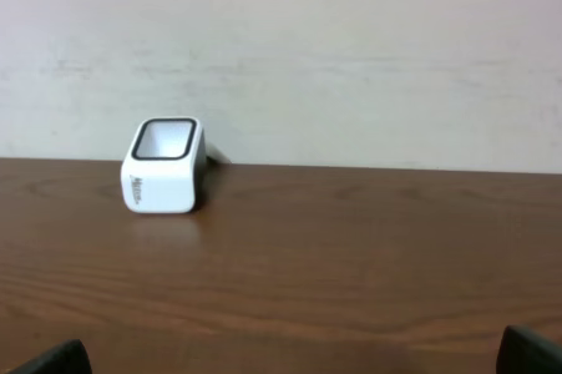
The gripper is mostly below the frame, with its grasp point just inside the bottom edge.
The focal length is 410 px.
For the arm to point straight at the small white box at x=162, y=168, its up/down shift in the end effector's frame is 6.6 cm down.
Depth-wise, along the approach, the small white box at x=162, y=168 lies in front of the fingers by 37.7 cm.
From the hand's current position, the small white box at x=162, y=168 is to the left.
